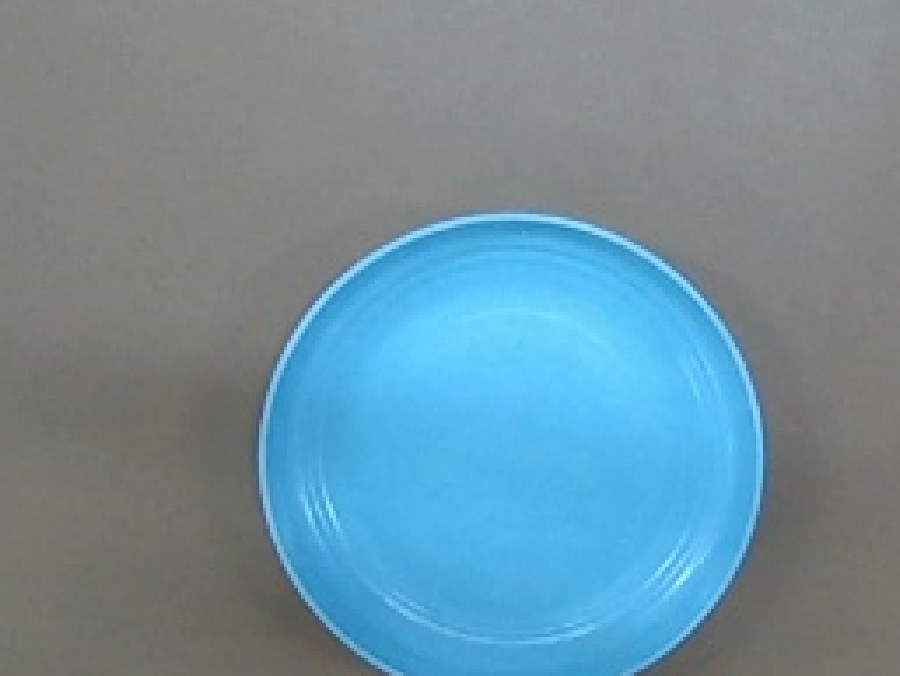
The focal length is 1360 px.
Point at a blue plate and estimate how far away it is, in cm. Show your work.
Position in the image: (509, 446)
Edge pixels: (260, 458), (761, 458)
Apparent size = 761 - 260 = 501 px
Real size ≈ 19.7 cm
Depth = focal length * real size / apparent size = 1360 * 19.7 / 501 = 53.5 cm
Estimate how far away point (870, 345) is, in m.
0.551
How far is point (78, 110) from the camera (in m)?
0.534
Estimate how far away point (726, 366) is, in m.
0.531
